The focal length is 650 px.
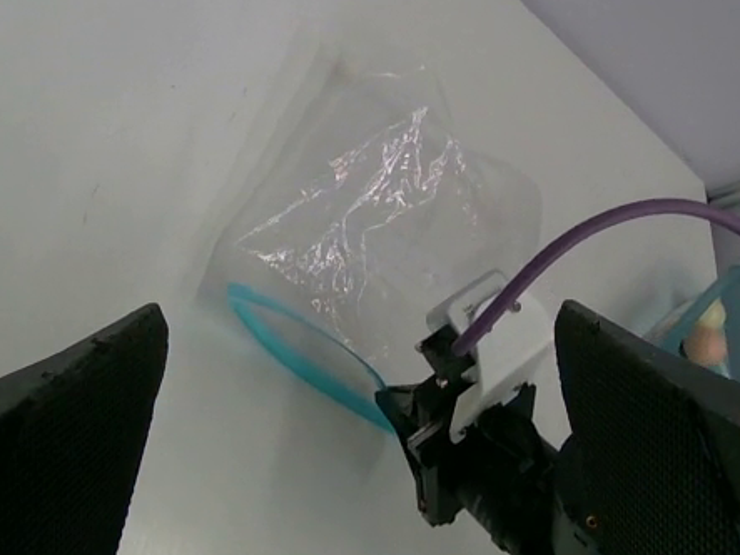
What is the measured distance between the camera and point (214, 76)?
0.445 meters

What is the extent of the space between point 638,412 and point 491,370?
199 mm

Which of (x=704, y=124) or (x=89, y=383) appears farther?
(x=704, y=124)

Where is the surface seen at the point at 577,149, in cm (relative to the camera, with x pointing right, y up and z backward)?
(25.1, 15.5, -78.3)

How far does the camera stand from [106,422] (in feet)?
0.384

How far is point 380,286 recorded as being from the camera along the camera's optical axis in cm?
49.6

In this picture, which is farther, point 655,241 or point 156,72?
point 655,241

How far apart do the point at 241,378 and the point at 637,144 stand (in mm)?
727

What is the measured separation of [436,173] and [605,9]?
0.403 metres

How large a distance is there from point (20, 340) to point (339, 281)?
0.702 feet

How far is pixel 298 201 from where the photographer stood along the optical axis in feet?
1.522

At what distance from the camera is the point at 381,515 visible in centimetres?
44.5

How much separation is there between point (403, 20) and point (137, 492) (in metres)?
0.476

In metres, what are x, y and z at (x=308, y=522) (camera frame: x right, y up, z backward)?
(-0.038, -0.149, -0.408)

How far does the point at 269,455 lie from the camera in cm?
40.2

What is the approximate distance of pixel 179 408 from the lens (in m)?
0.371

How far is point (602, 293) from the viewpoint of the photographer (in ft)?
2.356

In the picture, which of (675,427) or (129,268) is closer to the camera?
(675,427)

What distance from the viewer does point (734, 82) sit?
871mm

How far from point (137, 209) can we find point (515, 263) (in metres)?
0.369

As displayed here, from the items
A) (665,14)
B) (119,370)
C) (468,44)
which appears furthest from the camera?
(665,14)

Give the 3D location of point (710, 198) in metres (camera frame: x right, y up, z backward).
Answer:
(0.571, 0.133, -1.084)

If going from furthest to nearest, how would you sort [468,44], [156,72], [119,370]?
[468,44] > [156,72] > [119,370]
